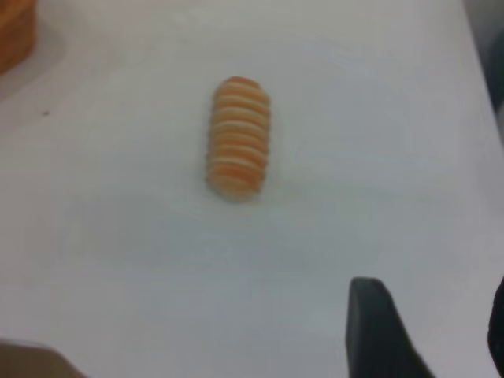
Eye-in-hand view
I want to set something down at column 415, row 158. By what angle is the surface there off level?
0°.
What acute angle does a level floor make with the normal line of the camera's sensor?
59°.
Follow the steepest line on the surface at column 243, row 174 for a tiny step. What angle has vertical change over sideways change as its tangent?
19°.
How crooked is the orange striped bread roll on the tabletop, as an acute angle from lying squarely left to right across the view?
88°.
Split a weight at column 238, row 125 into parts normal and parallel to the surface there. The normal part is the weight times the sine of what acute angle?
86°.
